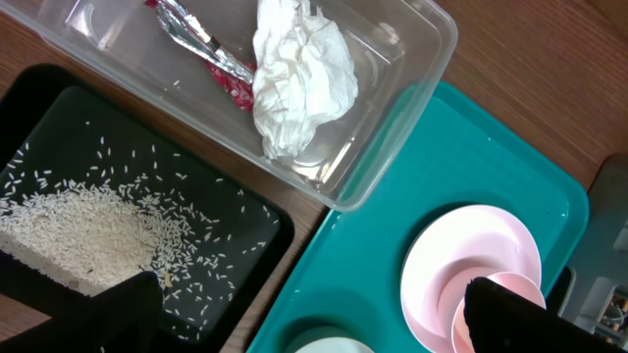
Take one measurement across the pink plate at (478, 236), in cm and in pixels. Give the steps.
Physical size ~ 18.1 cm
Opposite edges: (405, 315), (523, 225)
Apparent size = sqrt((523 - 405)**2 + (315 - 225)**2) = 148 px
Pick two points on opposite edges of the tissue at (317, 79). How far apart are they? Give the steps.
Physical size ~ 10.1 cm
Opposite edges: (253, 79), (356, 79)
Apparent size = 356 - 253 = 103 px
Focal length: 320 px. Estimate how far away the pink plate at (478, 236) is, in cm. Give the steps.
Depth = focal length * physical size / apparent size = 320 * 18.1 / 148 = 39.1 cm
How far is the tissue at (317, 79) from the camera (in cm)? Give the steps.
Depth = focal length * physical size / apparent size = 320 * 10.1 / 103 = 31.4 cm
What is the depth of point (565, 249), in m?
0.408
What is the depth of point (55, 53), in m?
0.295
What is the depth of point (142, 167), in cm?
31.5
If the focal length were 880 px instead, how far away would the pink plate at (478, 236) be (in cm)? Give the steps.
Depth = focal length * physical size / apparent size = 880 * 18.1 / 148 = 107.6 cm
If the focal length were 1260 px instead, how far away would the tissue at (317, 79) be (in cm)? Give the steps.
Depth = focal length * physical size / apparent size = 1260 * 10.1 / 103 = 123.6 cm
